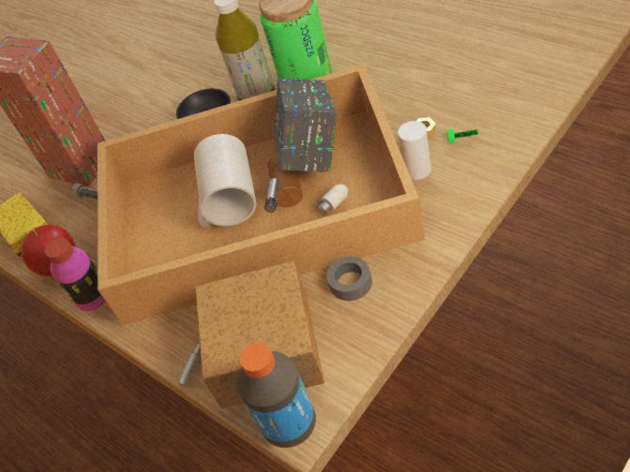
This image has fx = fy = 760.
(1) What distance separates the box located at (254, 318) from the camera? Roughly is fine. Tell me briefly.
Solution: 0.80 m or so.
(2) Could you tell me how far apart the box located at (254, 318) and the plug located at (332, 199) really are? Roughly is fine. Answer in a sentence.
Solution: It comes to 0.22 m.
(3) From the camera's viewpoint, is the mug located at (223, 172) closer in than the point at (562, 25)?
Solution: yes
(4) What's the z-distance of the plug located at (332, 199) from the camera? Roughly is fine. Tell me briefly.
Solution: 0.95 m.
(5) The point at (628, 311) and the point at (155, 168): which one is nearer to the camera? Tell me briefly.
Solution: Should be the point at (155, 168).
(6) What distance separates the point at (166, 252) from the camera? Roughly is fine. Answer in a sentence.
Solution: The camera is 0.98 m from the point at (166, 252).
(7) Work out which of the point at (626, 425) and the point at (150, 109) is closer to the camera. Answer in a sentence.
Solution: The point at (150, 109) is in front.
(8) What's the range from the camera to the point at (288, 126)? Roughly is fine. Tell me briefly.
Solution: Depth: 0.91 m.
